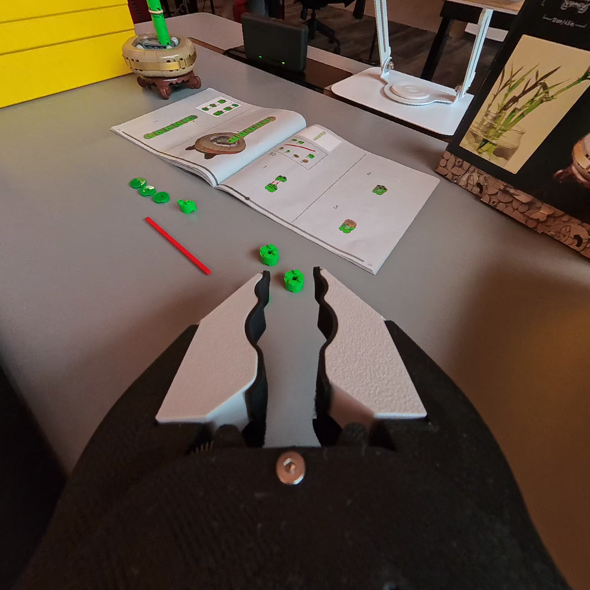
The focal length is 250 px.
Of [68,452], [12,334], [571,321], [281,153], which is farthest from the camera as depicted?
[281,153]

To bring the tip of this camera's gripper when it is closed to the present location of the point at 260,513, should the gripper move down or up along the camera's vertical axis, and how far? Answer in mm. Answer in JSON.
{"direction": "down", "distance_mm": 52}

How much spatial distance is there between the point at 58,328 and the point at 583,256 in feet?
1.485

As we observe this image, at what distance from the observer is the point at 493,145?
245mm

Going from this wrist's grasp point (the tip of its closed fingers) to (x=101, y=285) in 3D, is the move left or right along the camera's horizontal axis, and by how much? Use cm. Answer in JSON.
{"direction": "left", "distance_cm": 15.5}

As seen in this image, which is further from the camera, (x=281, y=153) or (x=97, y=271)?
(x=281, y=153)

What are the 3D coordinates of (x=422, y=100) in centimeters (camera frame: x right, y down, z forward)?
(20.1, -30.7, 39.1)

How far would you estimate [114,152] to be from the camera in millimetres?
299

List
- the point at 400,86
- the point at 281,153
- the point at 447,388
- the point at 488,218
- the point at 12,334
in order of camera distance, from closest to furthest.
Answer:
the point at 447,388
the point at 12,334
the point at 488,218
the point at 281,153
the point at 400,86

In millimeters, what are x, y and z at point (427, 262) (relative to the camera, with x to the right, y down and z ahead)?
(121, -29, 225)

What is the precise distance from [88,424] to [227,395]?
0.140 m

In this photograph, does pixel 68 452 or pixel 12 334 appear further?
pixel 12 334

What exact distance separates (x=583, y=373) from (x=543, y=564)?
210 millimetres

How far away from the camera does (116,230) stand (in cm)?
23.2

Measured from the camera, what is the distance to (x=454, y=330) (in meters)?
0.190

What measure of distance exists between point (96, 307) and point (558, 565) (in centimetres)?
31.6

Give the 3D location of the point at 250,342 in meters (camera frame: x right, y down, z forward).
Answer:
(-0.017, 0.018, 0.094)

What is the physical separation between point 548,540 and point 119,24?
0.712 metres

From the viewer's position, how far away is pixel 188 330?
0.092 meters

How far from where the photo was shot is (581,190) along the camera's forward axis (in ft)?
0.697

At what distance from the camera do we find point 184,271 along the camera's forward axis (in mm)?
210

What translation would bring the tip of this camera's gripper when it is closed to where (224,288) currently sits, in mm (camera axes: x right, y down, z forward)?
(-56, 8, 49)

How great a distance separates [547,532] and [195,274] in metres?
0.270

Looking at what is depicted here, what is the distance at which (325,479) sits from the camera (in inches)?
1.91

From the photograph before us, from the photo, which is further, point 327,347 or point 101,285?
point 101,285

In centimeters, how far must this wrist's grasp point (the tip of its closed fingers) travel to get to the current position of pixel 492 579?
13.2

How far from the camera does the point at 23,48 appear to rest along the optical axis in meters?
0.325
